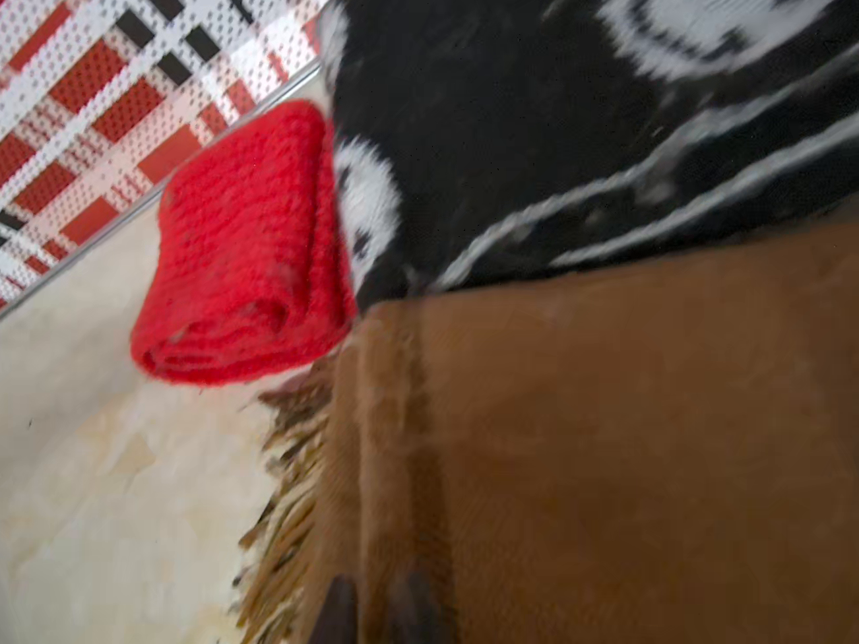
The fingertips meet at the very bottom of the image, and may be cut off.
In the gripper's frame, the brown fringed scarf at pixel <694, 416> sits relative to its pointing line, up or down, at 3.2 cm up.
The left-right offset of the brown fringed scarf at pixel <694, 416> with respect to the end effector is 7.3 cm right.
